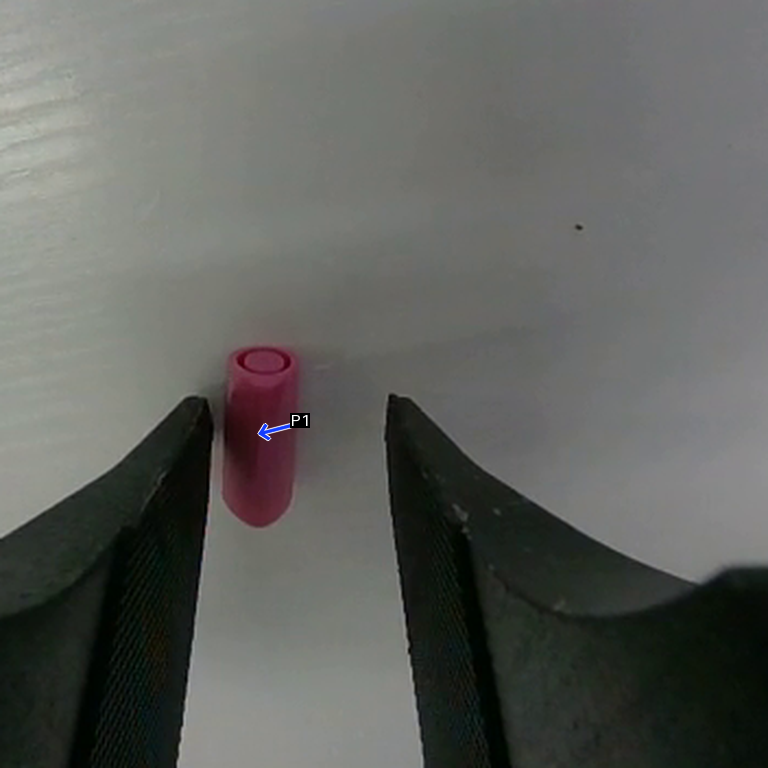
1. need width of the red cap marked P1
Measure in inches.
0.5 inches.
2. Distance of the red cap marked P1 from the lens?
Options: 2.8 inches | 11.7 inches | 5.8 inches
5.8 inches
